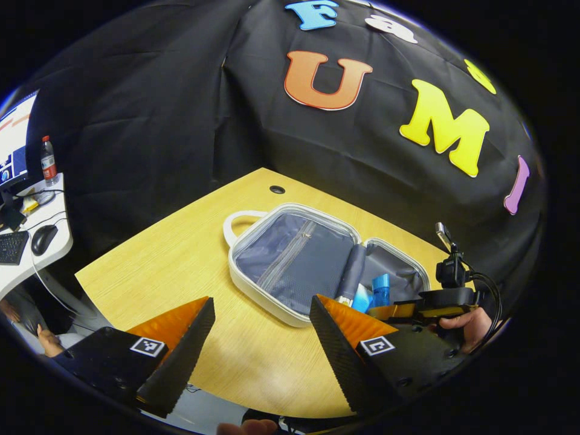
Checking: how far is point (358,298) from my camera right now?
(A) 0.21 m
(B) 0.32 m
B
Quick one: point (190,314) nearer the lens than point (276,339)?
(A) No
(B) Yes
B
So how far is point (199,164) from point (190,314)?
(A) 1.33 m
(B) 0.79 m
(C) 0.47 m
(D) 0.28 m
B
For point (217,183) and point (175,256), whose distance to the camera is larger?
(A) point (175,256)
(B) point (217,183)
B
Which of point (372,334) and point (199,164) is at the greater distance from the camera?
(A) point (199,164)
(B) point (372,334)
A
What is the true 3D distance from point (217,183) to point (175,256)?
(A) 1.05 m
(B) 1.79 m
(C) 3.07 m
(D) 0.62 m
D
Could you tell me how far apart point (372,334) and point (276,339) really are?
(A) 0.14 m
(B) 0.22 m
B
